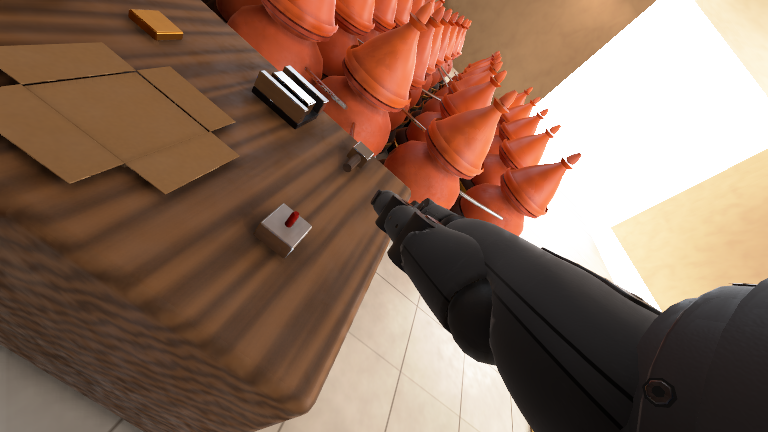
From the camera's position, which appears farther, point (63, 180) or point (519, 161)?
point (519, 161)

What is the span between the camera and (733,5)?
5.129 m

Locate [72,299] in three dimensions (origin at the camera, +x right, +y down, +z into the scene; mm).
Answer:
(-396, 106, 363)

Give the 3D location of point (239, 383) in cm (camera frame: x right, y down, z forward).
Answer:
(-17.5, 20.3, 34.6)

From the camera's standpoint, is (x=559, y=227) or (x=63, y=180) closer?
(x=63, y=180)

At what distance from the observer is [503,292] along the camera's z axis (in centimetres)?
7.4

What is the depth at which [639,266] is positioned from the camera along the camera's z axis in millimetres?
7276

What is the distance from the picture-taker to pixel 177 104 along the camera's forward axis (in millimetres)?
465

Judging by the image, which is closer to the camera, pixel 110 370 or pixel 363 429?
pixel 110 370

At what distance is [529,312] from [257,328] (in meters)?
0.372

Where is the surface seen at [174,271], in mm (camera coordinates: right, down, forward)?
(-249, 66, 340)

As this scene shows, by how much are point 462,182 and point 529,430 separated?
1.978 m

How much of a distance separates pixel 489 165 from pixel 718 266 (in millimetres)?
6948

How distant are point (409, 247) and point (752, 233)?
31.270 feet

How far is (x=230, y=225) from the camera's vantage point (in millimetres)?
415

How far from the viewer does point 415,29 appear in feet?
4.640

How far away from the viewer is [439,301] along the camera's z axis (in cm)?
9.0

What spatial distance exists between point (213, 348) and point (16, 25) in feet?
1.694

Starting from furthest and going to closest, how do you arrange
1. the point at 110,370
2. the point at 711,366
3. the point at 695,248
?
the point at 695,248, the point at 110,370, the point at 711,366

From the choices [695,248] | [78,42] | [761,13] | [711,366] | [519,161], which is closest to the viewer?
[711,366]

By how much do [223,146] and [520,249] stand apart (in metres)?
0.509

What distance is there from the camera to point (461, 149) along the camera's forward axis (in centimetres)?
158.5

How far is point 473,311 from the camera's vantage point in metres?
0.079
